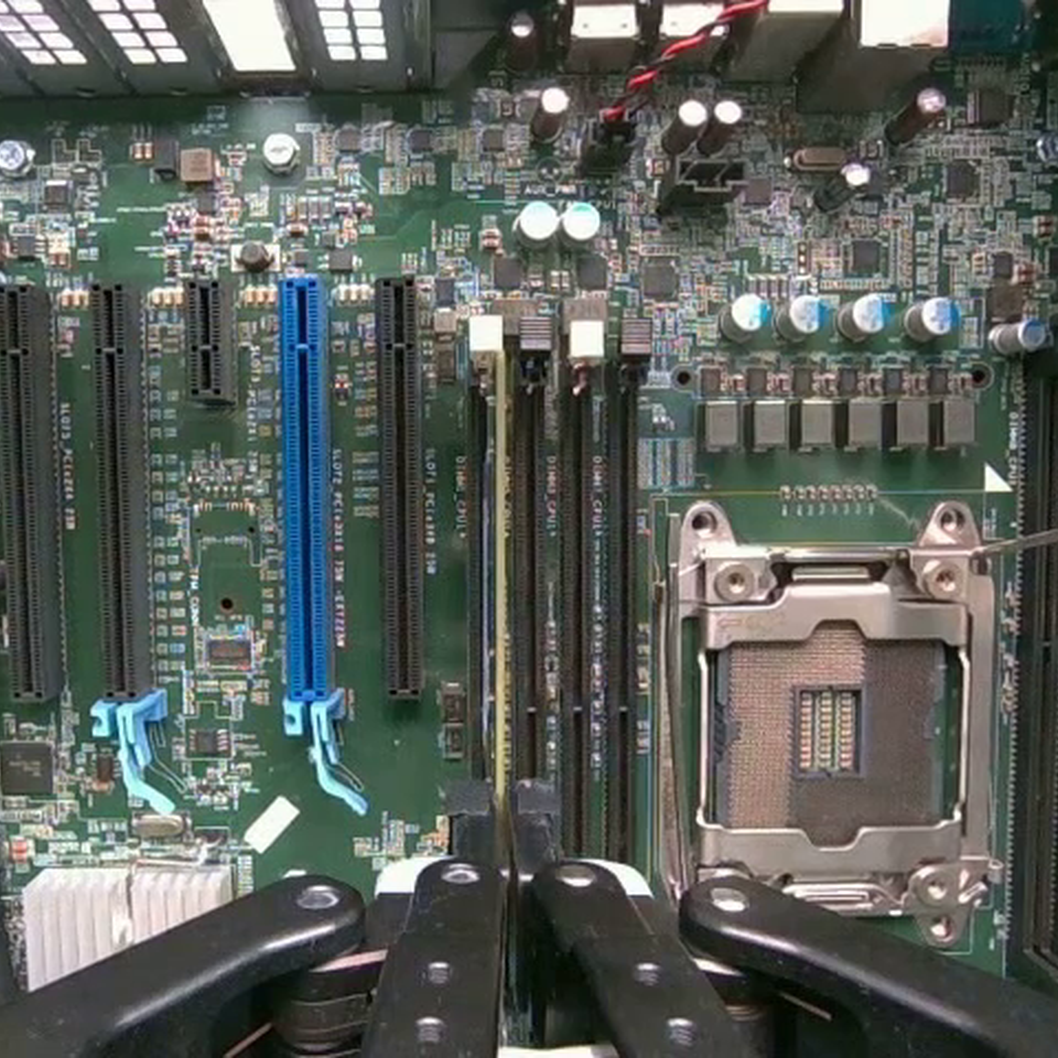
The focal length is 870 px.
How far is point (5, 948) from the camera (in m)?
0.199
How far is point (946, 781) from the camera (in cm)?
19.8
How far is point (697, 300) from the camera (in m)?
0.194
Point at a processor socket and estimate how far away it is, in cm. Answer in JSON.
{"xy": [829, 671], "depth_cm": 19.5}
